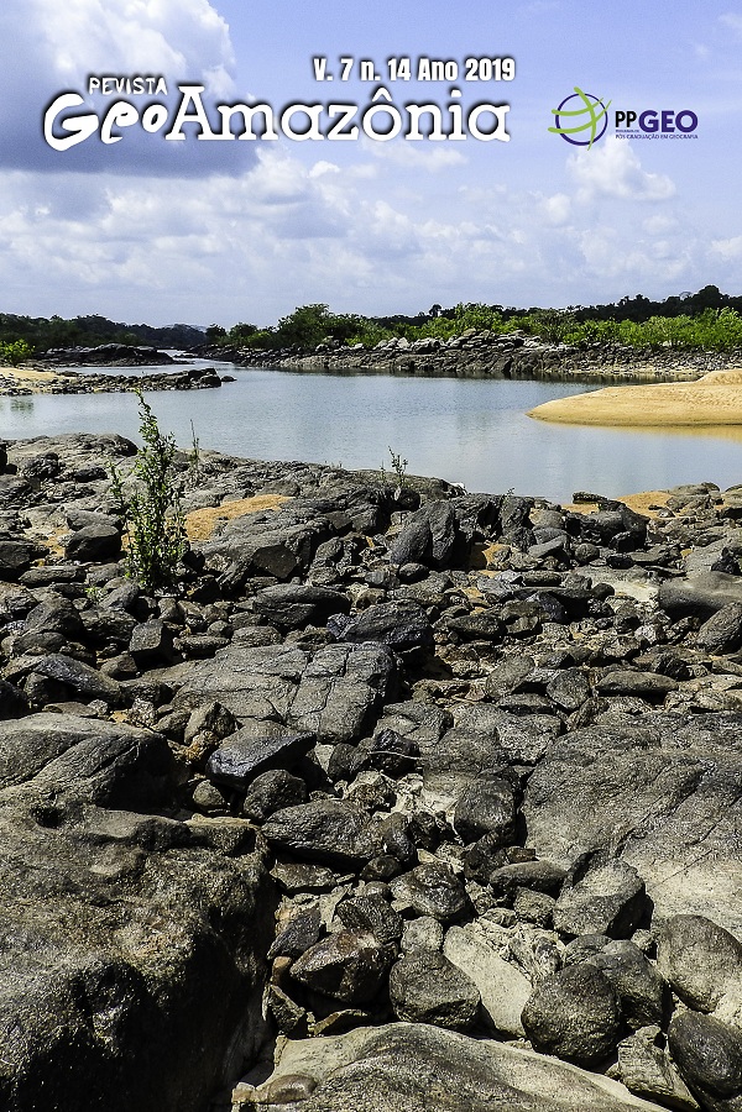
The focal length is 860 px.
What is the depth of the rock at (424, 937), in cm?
523.8
